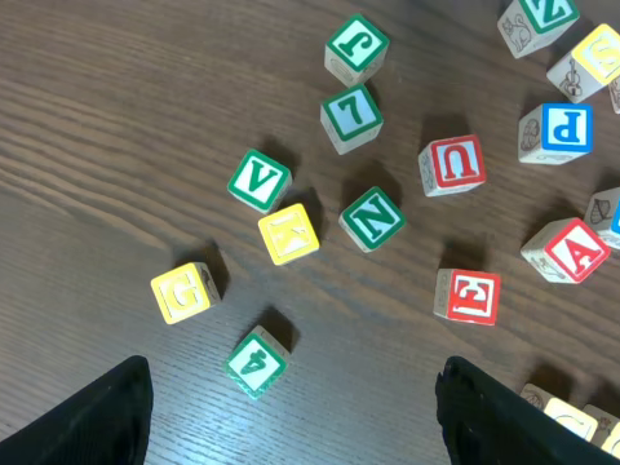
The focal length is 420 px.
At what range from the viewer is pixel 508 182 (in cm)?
28.8

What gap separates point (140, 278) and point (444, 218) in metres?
0.212

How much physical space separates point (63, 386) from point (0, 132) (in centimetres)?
19.0

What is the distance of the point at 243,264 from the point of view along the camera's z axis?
0.937ft

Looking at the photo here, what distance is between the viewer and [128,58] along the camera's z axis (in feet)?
0.984

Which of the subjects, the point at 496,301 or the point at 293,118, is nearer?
the point at 496,301

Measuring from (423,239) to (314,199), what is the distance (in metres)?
0.078

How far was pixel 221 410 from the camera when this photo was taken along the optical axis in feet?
0.911

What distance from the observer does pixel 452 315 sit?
0.252 metres

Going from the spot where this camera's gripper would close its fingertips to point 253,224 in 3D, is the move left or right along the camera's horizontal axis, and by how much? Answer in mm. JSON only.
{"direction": "left", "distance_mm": 34}

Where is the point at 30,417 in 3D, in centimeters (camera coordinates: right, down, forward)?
(-19.3, 12.8, 27.8)

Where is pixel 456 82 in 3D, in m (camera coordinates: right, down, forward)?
(0.101, -0.104, 0.295)

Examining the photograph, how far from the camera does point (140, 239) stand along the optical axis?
11.33 inches

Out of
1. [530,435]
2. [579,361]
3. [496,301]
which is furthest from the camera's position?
[579,361]

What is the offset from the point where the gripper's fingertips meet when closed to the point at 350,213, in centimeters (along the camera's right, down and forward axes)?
(3.0, -4.5, 16.2)

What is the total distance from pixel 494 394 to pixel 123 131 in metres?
0.294

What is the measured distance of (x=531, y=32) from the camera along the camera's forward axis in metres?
0.271

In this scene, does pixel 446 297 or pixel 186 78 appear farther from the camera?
pixel 186 78

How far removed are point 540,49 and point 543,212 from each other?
0.373 feet

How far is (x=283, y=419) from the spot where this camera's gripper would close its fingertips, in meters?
0.203

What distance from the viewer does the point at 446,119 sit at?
29.3cm

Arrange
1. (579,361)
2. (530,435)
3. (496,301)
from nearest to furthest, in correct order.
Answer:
(530,435) → (496,301) → (579,361)

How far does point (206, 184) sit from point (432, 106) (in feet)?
0.544

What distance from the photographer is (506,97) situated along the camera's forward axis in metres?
0.294

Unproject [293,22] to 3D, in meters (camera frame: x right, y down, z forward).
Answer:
(-0.012, -0.151, 0.301)

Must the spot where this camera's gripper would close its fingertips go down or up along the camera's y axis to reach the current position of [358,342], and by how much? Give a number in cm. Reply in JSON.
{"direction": "down", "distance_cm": 3.9}

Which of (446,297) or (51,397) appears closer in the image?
(446,297)
